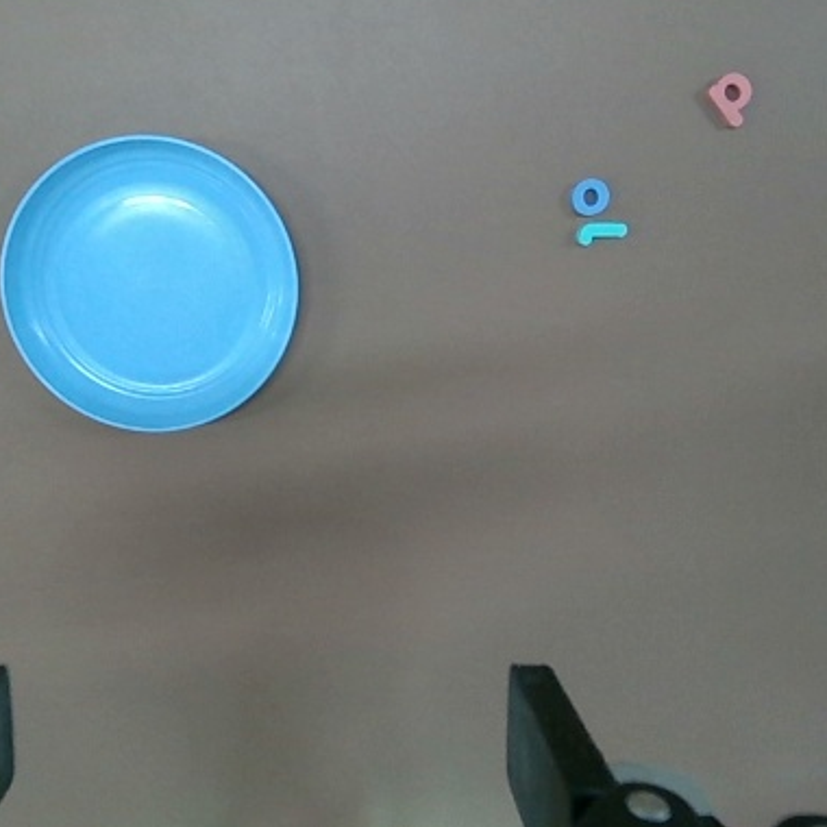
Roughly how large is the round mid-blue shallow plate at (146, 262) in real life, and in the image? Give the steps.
Physical span: about 19.6 cm
Edge pixels: (1, 282), (297, 282)
Span in pixels = 297 - 1 = 296 px
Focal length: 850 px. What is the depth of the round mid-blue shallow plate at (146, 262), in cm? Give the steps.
Depth = focal length * physical span / span in pixels = 850 * 19.6 / 296 = 56.3 cm
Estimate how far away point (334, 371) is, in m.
0.60
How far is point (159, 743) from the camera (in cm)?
65.6
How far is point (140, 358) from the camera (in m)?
0.58
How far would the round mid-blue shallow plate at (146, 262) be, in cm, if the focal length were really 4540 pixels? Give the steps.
Depth = focal length * physical span / span in pixels = 4540 * 19.6 / 296 = 300.6 cm
